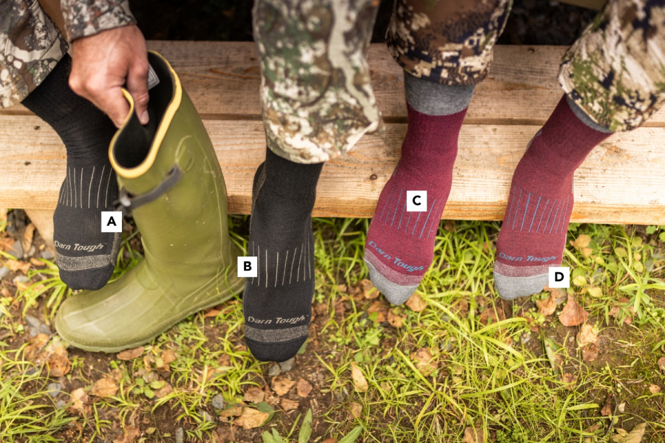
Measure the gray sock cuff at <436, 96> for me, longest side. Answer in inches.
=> 3.5 in.
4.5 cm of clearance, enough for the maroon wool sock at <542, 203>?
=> No.
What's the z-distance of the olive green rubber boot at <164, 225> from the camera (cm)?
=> 84.2 cm.
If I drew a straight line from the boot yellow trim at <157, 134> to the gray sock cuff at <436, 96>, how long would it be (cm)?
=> 36.3 cm.
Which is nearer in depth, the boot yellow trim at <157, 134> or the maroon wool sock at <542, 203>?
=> The boot yellow trim.
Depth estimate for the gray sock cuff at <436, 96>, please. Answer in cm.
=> 84.1 cm.
